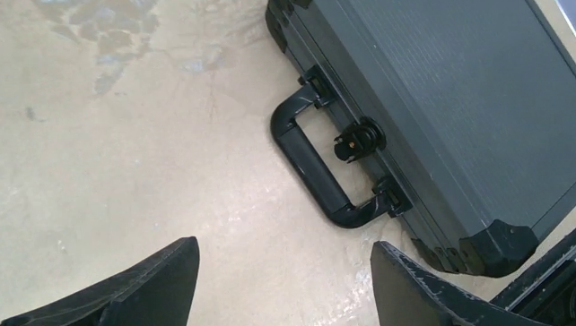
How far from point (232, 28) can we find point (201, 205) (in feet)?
0.589

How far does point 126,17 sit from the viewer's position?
369 mm

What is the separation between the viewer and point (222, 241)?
0.347 metres

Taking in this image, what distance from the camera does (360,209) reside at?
358 mm

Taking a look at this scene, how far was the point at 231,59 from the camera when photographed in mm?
386

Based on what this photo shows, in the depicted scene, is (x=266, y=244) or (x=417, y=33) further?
(x=266, y=244)

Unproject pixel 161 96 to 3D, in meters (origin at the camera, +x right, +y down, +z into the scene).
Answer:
(-0.115, -0.060, 0.361)

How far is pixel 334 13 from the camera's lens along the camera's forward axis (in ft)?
1.011

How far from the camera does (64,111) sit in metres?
0.337

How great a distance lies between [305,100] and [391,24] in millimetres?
97

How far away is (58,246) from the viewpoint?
1.027 feet

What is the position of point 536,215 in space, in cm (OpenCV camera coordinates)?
(21.1, 4.4, 31.6)

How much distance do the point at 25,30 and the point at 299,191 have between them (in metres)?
0.276

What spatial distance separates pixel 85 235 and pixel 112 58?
158mm

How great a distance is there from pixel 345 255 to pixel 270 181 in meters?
0.104

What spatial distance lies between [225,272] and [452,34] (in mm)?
286

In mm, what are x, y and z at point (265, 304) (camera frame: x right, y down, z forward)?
(-20, 128, 344)

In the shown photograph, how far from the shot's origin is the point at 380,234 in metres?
0.388

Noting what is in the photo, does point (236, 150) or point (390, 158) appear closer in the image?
point (390, 158)

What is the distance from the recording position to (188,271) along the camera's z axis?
0.133 m

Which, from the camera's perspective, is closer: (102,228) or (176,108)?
(102,228)
